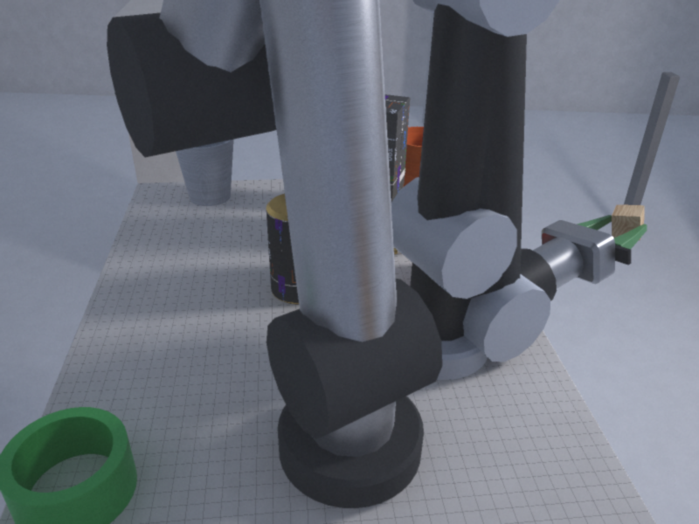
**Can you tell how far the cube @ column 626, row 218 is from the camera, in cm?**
75

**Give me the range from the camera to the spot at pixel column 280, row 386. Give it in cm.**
51

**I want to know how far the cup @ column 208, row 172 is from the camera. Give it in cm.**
92

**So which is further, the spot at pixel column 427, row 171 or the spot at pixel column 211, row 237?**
spot at pixel column 211, row 237

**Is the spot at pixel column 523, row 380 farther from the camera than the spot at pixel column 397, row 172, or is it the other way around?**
spot at pixel column 397, row 172

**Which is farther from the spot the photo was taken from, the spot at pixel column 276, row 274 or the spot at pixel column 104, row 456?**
spot at pixel column 276, row 274

